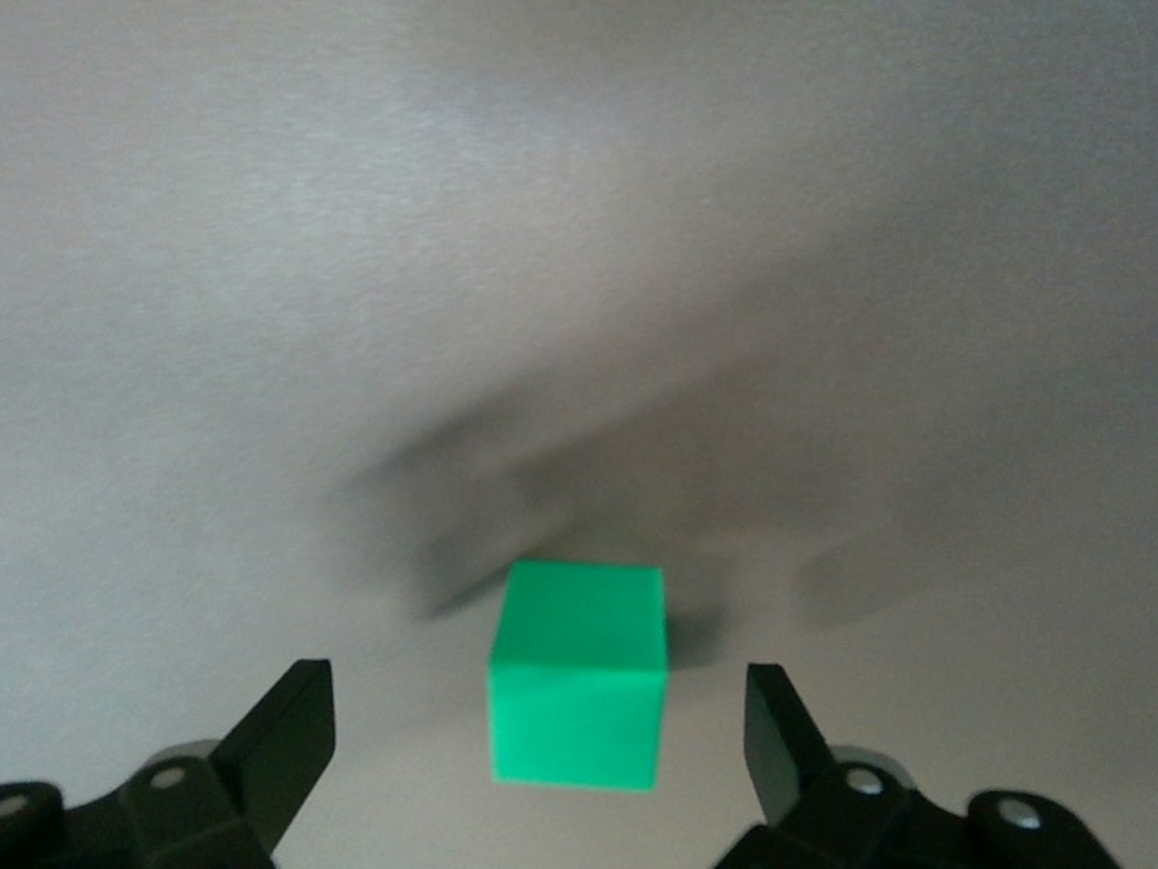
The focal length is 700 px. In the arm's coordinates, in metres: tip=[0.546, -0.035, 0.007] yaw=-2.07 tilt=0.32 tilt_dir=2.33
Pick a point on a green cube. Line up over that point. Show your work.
Green cube: pixel (576, 687)
Spot straight below the gripper: (540, 707)
Gap right in the picture ≈ 0.011 m
Gap up in the picture ≈ 0.025 m
Picture right, in the arm's axes = (cos(yaw), sin(yaw)) = (cos(-2.07), sin(-2.07)) = (-0.479, -0.878)
Picture up, in the arm's axes = (-sin(yaw), cos(yaw)) = (0.878, -0.479)
Move = gap right × picture right + gap up × picture up = 0.011 × (-0.479, -0.878) + 0.025 × (0.878, -0.479) = (0.017, -0.022) m
New position = tip + move = (0.546, -0.035) + (0.017, -0.022) = (0.563, -0.057) m
Length of the move = √(0.017² + (-0.022)²) = 0.028 m
Lined up before the move (within 0.02 m)? 0.028 ≥ 0.02, so no
